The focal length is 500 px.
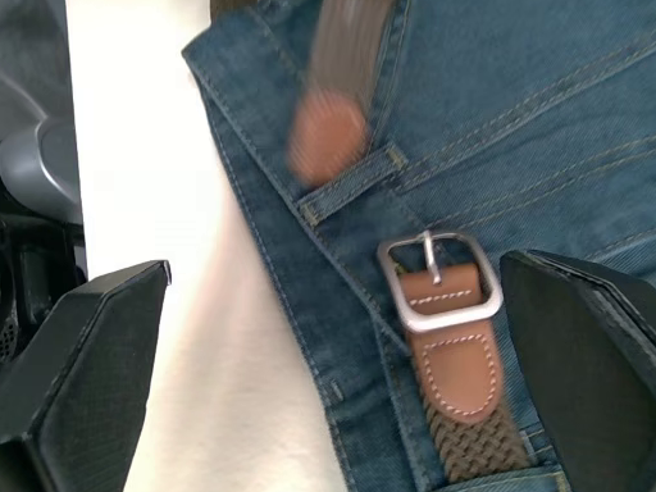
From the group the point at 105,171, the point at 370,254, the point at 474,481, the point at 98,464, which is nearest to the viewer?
the point at 98,464

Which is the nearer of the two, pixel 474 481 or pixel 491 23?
pixel 474 481

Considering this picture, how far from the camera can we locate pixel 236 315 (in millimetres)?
234

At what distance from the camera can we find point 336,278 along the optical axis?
0.218m

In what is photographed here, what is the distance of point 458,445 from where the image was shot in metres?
0.172

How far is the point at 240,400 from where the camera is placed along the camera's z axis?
224 millimetres

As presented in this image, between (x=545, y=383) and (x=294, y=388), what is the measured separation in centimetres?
14.7

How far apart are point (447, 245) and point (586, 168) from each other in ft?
0.223

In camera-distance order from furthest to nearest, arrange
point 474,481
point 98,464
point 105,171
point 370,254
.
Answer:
point 105,171 → point 370,254 → point 474,481 → point 98,464

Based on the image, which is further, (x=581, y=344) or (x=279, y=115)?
(x=279, y=115)

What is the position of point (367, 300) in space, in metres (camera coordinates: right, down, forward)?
(0.016, 0.022, 0.209)

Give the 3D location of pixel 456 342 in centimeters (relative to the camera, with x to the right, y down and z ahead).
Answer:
(4.4, 3.3, 17.6)

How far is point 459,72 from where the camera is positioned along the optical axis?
230 millimetres

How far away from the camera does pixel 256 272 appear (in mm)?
236

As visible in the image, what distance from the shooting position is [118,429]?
75 millimetres

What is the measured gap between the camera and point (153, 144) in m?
0.269

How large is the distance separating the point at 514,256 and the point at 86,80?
285 mm

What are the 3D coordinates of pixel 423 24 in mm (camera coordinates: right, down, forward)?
(45, -105, 237)

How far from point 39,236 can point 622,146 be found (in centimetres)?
32.9

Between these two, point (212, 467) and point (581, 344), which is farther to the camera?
point (212, 467)

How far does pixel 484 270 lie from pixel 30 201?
30.7cm

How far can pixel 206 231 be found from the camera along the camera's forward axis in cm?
24.8
